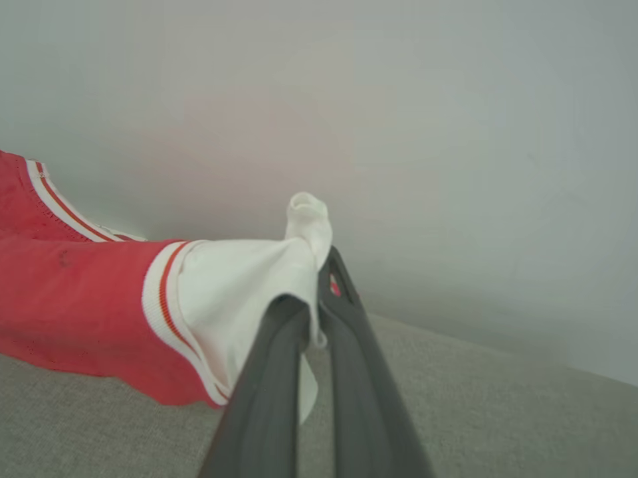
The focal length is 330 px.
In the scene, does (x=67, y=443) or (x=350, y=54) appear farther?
(x=350, y=54)

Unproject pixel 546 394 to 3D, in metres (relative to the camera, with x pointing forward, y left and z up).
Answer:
(0.240, -0.170, -0.116)

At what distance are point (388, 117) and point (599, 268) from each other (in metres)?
0.285

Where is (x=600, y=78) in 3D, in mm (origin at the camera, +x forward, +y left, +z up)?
(236, -212, 121)

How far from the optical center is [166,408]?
186 millimetres

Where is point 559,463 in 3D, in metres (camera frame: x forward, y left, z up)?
(0.201, -0.153, -0.143)

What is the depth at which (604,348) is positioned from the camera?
42.6cm

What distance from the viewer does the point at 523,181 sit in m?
0.303

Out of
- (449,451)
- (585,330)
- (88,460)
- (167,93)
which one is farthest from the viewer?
(585,330)

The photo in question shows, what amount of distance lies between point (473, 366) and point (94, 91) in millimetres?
447

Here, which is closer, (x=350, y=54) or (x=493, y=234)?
(x=350, y=54)

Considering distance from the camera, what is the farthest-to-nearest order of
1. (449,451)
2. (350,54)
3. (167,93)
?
(167,93)
(350,54)
(449,451)

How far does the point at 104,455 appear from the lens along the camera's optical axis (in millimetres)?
163

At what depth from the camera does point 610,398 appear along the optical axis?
9.78 inches

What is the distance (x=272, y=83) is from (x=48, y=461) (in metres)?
0.305

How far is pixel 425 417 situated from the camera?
209 mm

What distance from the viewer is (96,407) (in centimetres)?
17.9

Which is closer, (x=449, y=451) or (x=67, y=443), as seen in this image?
(x=67, y=443)

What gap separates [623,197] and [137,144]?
19.67 inches

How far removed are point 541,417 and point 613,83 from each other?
0.825ft

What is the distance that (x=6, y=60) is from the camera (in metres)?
0.326

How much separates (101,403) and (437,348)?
9.08 inches

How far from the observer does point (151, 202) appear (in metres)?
0.423
